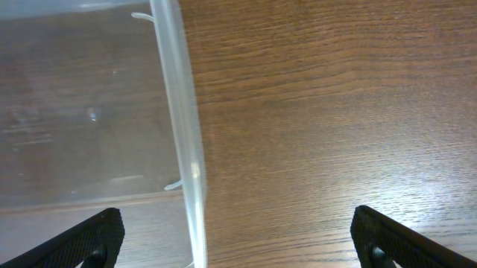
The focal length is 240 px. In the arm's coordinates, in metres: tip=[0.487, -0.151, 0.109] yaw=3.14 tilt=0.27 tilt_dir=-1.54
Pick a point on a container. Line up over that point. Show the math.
Container: at (101, 144)
Going straight down, the gripper lands at: (239, 148)
Error right in the picture ≈ -0.120 m
Error up in the picture ≈ 0.003 m
Picture right, in the arm's axes = (cos(yaw), sin(yaw)) = (cos(3.14), sin(3.14)) = (-1.000, 0.002)
Picture up, in the arm's axes = (-sin(yaw), cos(yaw)) = (-0.002, -1.000)
Move = error right × picture right + error up × picture up = -0.120 × (-1.000, 0.002) + 0.003 × (-0.002, -1.000) = (0.120, -0.003) m
Target = tip + move = (0.487, -0.151) + (0.120, -0.003) = (0.607, -0.154) m
Distance to move = √(0.120² + (-0.003)²) = 0.120 m
Already lined up (within 0.02 m)? 0.120 ≥ 0.02, so no
